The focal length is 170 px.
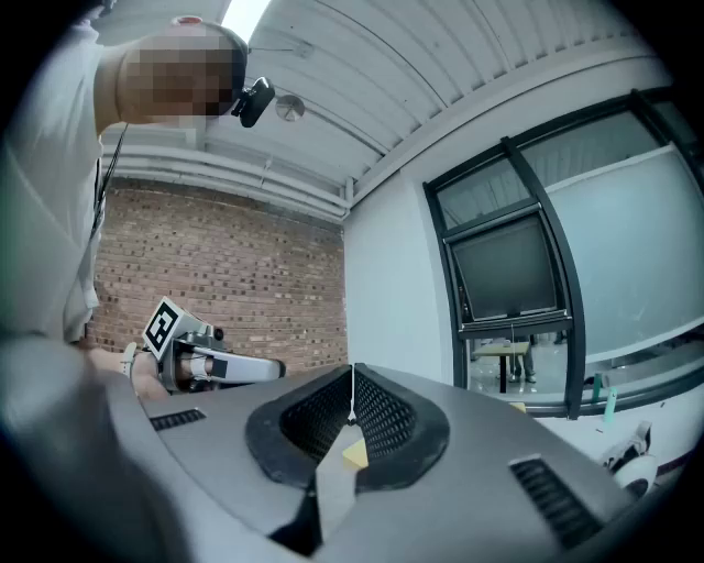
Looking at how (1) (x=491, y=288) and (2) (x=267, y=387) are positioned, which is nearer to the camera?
(2) (x=267, y=387)

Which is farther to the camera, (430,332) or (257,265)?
(257,265)

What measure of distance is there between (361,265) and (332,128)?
4.723ft

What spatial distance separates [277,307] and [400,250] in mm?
1273

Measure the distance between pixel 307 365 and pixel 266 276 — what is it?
3.211 ft

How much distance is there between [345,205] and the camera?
180.4 centimetres

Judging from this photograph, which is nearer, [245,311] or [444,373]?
[444,373]

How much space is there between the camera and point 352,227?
2085mm

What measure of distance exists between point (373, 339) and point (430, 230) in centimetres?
115.0

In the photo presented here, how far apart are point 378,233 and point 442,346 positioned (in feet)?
3.981

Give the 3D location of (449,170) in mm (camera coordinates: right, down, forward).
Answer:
(990, -1137, 1385)

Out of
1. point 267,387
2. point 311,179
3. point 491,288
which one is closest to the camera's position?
point 267,387

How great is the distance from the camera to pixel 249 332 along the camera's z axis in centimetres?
130.5

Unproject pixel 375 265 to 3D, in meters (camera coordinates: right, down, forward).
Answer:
(0.229, -0.159, 1.671)

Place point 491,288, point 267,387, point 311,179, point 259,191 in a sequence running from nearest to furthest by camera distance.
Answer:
point 267,387 → point 491,288 → point 259,191 → point 311,179

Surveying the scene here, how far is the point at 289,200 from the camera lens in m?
1.637

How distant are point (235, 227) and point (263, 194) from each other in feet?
1.430

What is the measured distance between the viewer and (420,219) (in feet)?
4.252

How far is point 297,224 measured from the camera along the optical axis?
6.009ft

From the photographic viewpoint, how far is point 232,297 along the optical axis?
128.3cm

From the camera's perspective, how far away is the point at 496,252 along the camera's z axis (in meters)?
1.141

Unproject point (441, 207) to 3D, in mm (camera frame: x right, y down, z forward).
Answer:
(971, -812, 1610)

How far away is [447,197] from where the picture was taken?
5.080 ft
